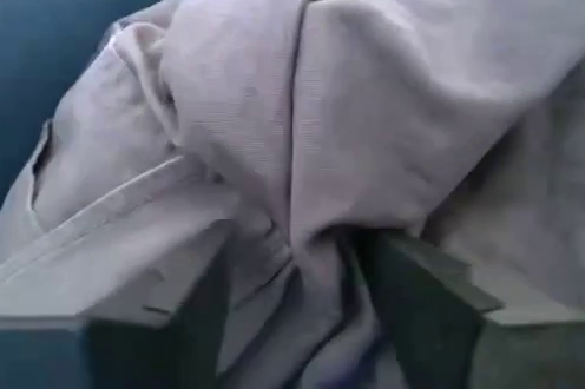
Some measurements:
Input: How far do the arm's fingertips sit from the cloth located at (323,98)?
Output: The gap is 4.2cm.
